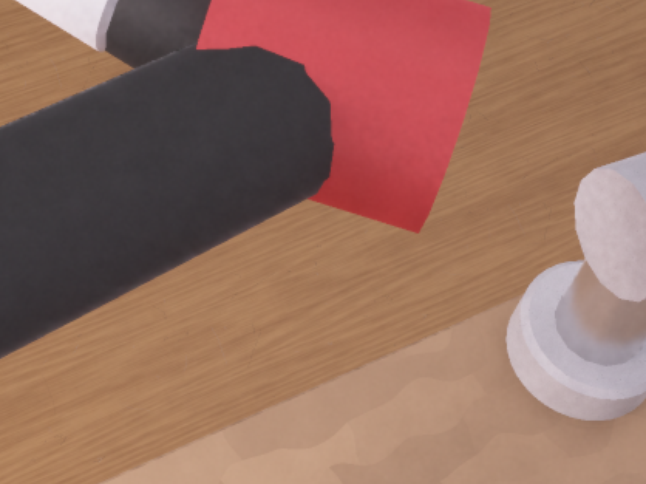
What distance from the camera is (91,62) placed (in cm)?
175.1

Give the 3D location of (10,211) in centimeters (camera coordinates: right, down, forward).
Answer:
(-8.5, -0.8, 40.3)

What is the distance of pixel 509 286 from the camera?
5.541 ft

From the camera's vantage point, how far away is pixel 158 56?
0.48 metres

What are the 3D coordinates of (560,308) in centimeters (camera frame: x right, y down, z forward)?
(13.3, 3.7, 83.6)

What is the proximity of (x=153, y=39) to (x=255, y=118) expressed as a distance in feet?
0.18

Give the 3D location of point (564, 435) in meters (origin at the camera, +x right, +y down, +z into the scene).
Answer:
(0.137, 0.110, 0.843)

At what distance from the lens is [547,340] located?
0.83 m

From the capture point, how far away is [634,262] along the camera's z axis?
0.73 meters

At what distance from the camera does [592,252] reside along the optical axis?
763mm

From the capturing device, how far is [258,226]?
5.476 feet

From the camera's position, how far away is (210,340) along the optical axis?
62.10 inches

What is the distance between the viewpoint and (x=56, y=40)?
175.9 centimetres
